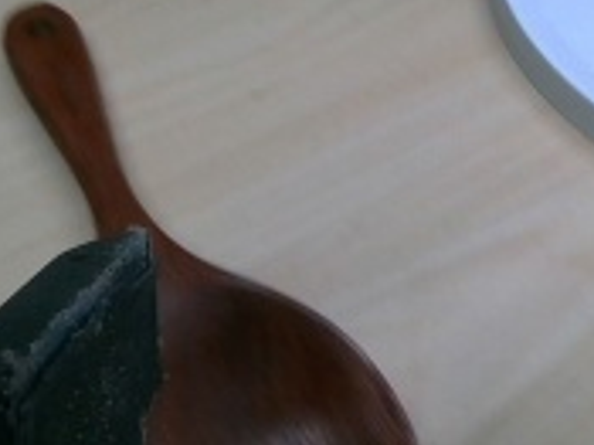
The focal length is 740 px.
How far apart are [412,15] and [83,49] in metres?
0.11

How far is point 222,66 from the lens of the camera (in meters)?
0.24

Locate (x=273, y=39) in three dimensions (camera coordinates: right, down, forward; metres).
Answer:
(-0.007, -0.061, 0.246)

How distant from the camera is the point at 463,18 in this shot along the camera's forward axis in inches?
9.74

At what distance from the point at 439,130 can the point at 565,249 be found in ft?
0.17

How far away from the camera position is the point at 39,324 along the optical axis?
0.245 ft

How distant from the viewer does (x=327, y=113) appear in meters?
0.23

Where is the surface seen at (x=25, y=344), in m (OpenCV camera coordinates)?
(-0.025, 0.011, 0.071)

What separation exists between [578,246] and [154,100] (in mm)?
134

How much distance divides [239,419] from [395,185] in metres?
0.08

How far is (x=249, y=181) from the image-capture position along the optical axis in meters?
0.21

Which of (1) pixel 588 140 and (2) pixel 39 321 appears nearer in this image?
(2) pixel 39 321

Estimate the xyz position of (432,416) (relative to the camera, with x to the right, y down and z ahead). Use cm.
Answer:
(3.2, 4.6, 17.1)

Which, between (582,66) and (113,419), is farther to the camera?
(582,66)

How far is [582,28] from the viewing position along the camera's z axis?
22.7 centimetres

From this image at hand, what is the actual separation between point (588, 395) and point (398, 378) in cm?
4.6

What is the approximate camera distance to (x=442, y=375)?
0.579 ft

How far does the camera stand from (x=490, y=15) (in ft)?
0.81

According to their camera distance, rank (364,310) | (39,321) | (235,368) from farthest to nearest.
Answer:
1. (364,310)
2. (235,368)
3. (39,321)

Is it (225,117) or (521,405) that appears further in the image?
(225,117)

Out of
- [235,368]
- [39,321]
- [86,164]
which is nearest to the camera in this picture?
[39,321]

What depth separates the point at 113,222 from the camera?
0.20 metres

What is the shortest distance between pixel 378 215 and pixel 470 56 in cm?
7.1
